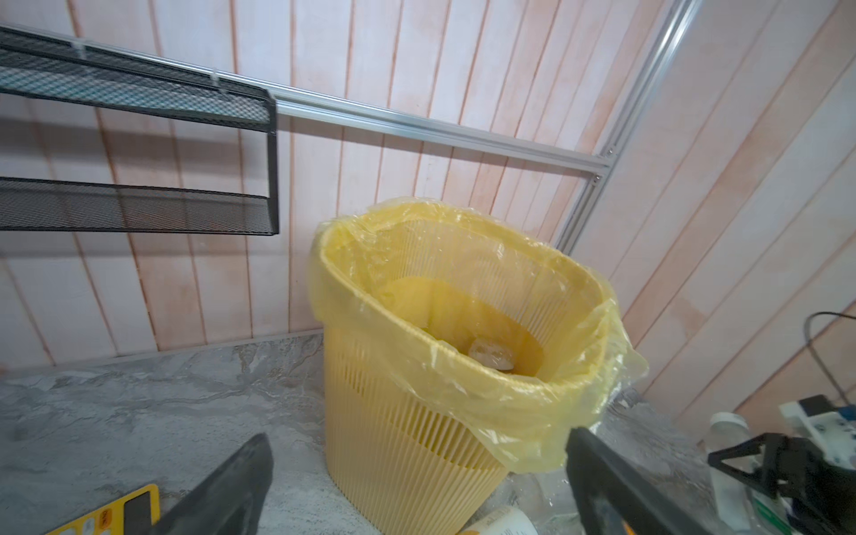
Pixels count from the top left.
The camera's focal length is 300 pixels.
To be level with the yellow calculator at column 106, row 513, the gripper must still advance 0.102 m.
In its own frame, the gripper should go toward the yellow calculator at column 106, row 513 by 0.313 m to the left and 0.245 m down.
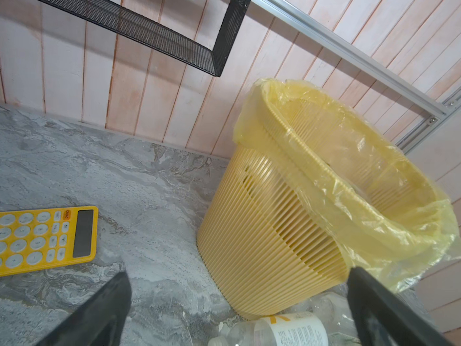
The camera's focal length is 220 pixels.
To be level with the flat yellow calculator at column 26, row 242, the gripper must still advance 0.152 m.
